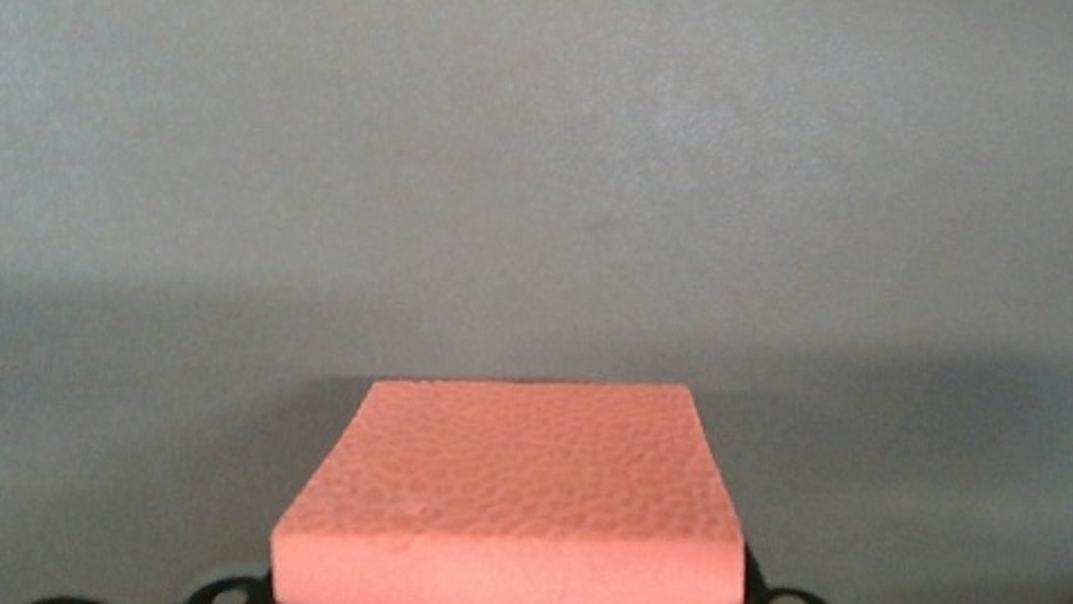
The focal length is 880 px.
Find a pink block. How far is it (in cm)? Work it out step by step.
Pixel: (510, 557)
Edges: (273, 566), (742, 566)
Span in the image = 742 - 273 = 469 px
Physical span: about 5.8 cm
Depth = focal length * physical span / span in the image = 880 * 5.8 / 469 = 10.9 cm
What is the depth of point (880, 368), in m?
0.210
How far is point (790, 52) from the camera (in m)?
0.206
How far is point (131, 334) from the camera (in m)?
0.182
